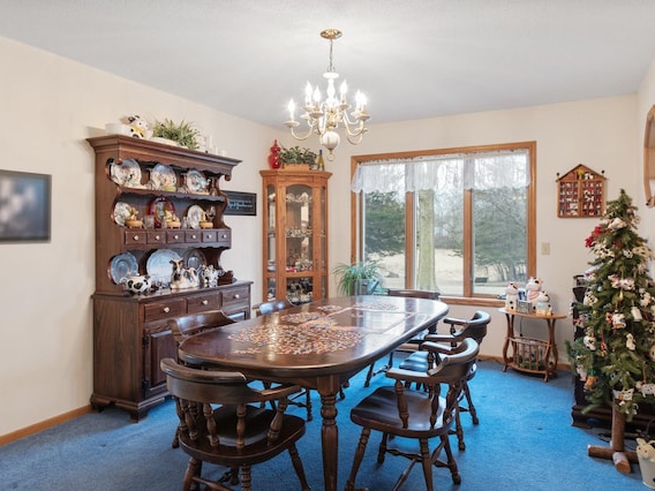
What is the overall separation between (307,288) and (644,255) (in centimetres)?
345

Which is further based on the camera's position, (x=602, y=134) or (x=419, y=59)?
(x=602, y=134)

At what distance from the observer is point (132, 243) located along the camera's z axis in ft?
11.3

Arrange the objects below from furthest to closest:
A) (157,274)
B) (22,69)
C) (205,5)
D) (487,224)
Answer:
1. (487,224)
2. (157,274)
3. (22,69)
4. (205,5)

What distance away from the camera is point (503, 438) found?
117 inches

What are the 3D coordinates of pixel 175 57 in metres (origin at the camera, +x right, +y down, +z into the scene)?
(-1.07, -1.33, 3.28)

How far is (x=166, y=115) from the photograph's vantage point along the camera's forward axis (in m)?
4.14

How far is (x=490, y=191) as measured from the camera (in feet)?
15.9

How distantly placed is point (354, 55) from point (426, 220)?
241 cm

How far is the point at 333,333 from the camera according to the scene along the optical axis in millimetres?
2572

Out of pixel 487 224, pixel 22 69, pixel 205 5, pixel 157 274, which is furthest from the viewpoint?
pixel 487 224

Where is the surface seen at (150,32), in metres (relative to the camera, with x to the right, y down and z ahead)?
(-1.10, -1.32, 2.88)

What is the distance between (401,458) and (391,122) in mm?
3652

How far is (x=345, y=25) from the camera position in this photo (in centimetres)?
274

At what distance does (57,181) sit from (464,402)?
342cm

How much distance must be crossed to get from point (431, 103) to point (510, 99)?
2.39ft

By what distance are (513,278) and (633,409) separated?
2.31 m

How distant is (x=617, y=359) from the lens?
103 inches

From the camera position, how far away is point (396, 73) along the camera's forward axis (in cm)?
358

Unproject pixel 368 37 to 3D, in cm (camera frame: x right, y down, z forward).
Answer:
(26, -131, 291)

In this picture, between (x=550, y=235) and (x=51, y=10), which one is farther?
(x=550, y=235)

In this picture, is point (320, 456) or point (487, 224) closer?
point (320, 456)

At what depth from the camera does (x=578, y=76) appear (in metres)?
3.67
